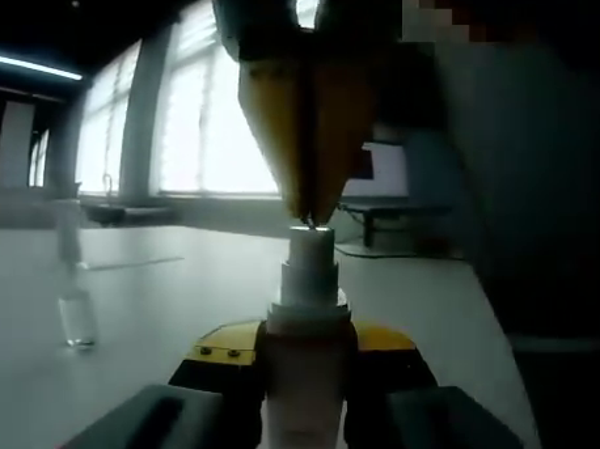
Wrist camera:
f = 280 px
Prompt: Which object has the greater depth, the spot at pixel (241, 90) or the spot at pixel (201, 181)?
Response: The spot at pixel (201, 181)

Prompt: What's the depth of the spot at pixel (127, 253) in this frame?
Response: 55.5cm

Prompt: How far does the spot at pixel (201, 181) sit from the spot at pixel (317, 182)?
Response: 187.2cm

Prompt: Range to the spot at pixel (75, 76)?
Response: 253.0cm

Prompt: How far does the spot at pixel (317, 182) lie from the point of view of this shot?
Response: 8.4cm

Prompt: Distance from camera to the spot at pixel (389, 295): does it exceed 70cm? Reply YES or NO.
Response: NO

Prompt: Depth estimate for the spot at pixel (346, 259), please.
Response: 62.6cm

